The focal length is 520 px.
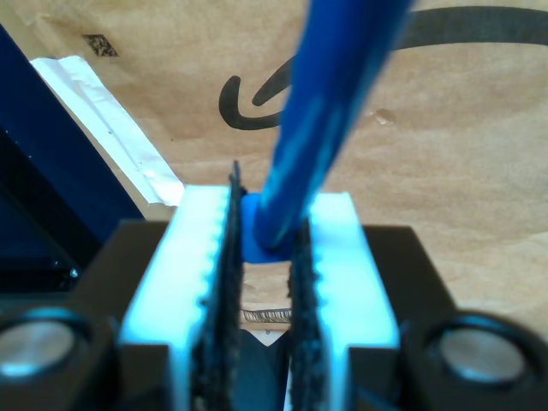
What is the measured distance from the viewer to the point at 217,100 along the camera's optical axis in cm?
37.5

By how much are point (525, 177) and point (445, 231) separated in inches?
3.23

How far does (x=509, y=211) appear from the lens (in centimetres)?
41.1

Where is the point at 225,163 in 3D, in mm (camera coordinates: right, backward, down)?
(-45, -430, -33)

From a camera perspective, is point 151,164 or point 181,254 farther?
point 151,164

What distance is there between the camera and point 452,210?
42.3cm

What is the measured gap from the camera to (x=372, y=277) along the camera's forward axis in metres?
0.08

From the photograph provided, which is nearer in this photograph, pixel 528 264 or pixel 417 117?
pixel 417 117

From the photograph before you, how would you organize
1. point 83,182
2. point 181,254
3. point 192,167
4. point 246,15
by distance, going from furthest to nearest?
point 83,182
point 192,167
point 246,15
point 181,254

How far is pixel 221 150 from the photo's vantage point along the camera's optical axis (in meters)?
0.42

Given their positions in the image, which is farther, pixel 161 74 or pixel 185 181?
pixel 185 181

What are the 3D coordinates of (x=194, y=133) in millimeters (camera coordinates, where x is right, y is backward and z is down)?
(-67, -407, -55)

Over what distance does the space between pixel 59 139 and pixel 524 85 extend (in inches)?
15.53

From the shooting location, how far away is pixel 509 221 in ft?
1.37

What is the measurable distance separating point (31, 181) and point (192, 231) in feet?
1.64

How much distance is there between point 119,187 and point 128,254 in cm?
47.4

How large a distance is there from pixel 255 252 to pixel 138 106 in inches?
12.43

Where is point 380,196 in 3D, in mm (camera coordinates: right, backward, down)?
(83, -430, -6)

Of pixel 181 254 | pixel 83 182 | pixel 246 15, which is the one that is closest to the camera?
pixel 181 254

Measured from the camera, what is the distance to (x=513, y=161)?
376 mm

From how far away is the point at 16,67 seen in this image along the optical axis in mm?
422

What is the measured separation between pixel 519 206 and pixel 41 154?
17.15 inches

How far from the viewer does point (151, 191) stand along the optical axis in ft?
1.57
